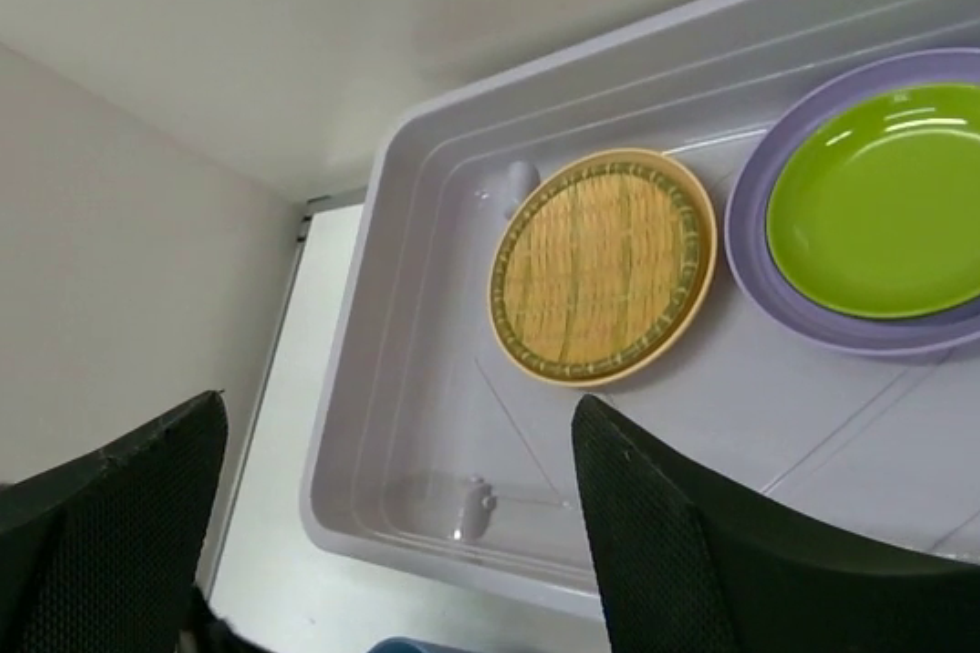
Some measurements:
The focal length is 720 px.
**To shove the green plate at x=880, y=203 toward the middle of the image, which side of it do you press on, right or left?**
right

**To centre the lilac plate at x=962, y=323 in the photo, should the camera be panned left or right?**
right

